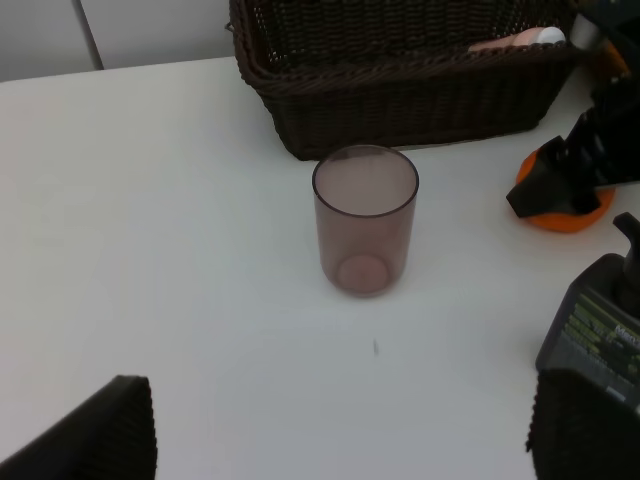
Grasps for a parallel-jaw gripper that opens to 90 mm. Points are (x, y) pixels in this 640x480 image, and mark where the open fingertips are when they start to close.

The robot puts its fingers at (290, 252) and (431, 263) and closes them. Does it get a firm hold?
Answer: No

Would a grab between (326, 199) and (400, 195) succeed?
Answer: No

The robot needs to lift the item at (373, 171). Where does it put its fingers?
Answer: [[298, 207], [430, 211]]

